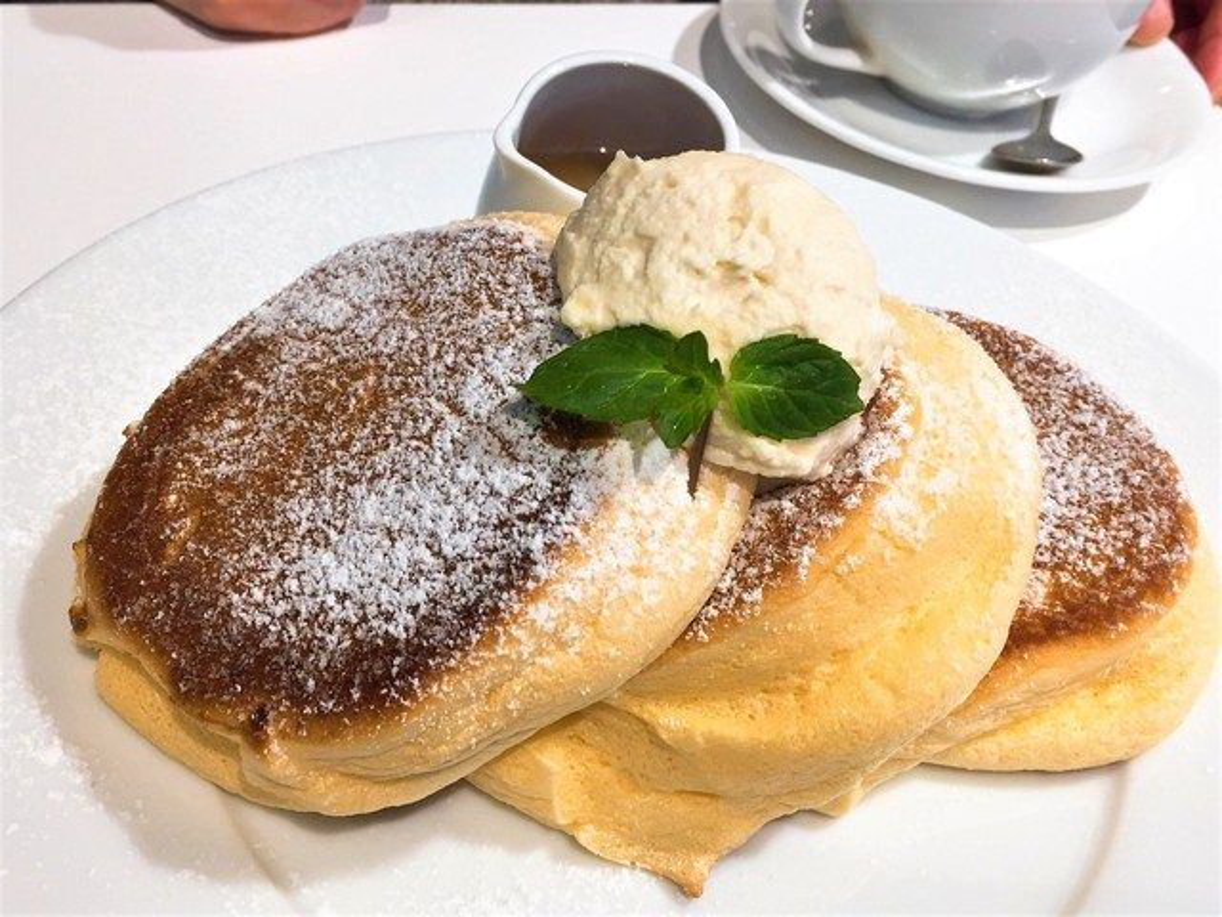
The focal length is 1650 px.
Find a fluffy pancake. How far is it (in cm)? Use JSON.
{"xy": [386, 533], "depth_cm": 27.9}
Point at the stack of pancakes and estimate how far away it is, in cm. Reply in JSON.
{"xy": [615, 587], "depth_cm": 26.7}
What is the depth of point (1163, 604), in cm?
30.5
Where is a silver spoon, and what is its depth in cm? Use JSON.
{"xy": [1037, 146], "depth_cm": 46.2}
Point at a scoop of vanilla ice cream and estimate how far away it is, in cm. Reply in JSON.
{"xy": [728, 279], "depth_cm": 27.3}
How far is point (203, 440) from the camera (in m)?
0.301
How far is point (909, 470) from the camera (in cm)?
28.1
